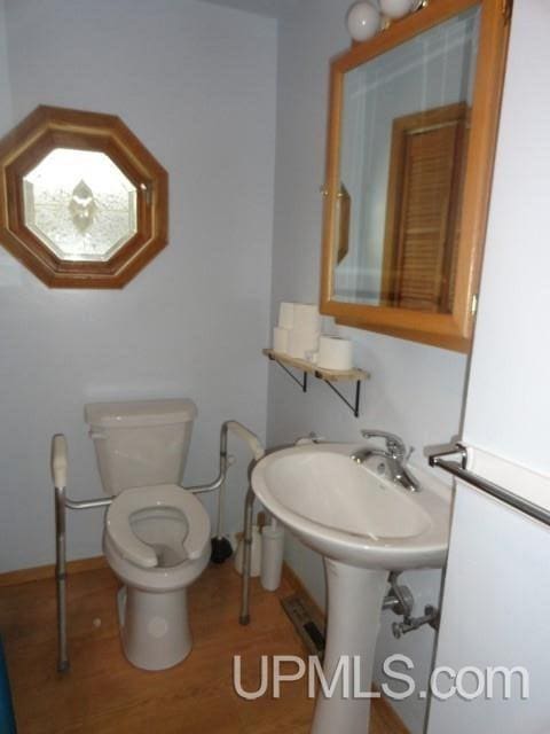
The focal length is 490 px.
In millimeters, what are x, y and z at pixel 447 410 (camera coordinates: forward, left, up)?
(1207, -428, -107)

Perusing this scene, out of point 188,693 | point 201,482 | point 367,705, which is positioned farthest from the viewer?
point 201,482

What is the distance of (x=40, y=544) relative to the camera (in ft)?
6.82

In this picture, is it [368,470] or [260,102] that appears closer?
[368,470]

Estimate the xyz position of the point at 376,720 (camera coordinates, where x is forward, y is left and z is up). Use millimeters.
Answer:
(1520, -317, -1105)

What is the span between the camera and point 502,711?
82 cm

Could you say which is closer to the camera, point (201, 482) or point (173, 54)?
point (173, 54)

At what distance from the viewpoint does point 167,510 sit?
6.11 feet

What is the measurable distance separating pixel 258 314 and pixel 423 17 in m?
1.32

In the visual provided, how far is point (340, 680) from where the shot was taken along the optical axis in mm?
1278

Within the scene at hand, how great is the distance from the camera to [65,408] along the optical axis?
6.56 ft

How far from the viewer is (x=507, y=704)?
0.81 m

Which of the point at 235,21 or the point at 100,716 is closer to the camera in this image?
the point at 100,716

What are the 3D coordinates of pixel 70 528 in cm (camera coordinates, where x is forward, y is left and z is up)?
(212, 89, -70)

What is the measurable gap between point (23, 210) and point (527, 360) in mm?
1787

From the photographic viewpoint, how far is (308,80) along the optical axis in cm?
179

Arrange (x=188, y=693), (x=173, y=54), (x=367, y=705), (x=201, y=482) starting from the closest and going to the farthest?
(x=367, y=705) < (x=188, y=693) < (x=173, y=54) < (x=201, y=482)

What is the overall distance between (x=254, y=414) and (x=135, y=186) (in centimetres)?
112

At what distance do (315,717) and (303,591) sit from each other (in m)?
0.71

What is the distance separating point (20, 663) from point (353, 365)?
154 cm

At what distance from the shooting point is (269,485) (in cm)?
128

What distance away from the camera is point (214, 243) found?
2.09m

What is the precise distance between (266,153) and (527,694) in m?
2.01
